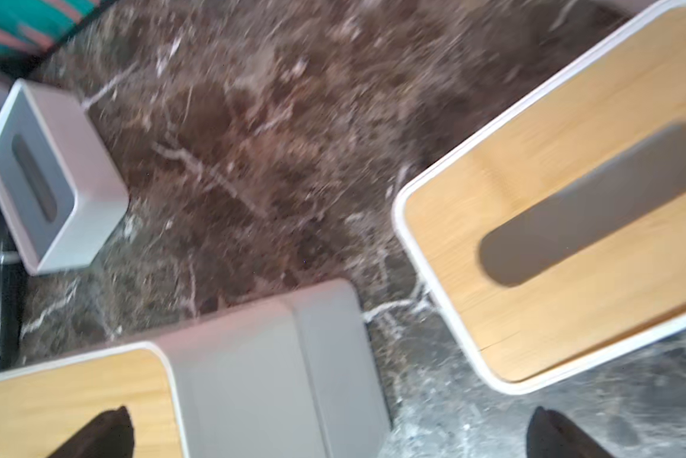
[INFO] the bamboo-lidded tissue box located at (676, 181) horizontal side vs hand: right
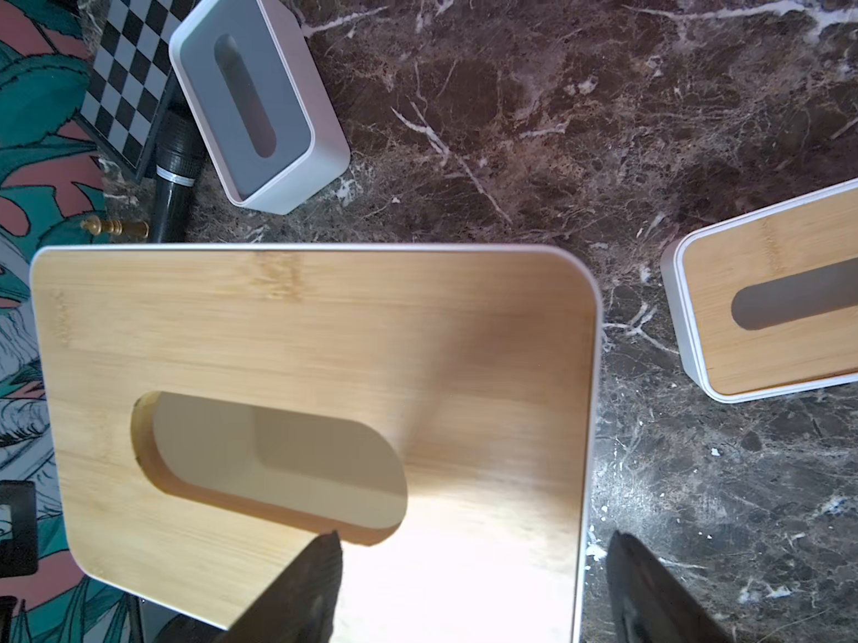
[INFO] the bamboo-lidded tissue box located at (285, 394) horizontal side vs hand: left
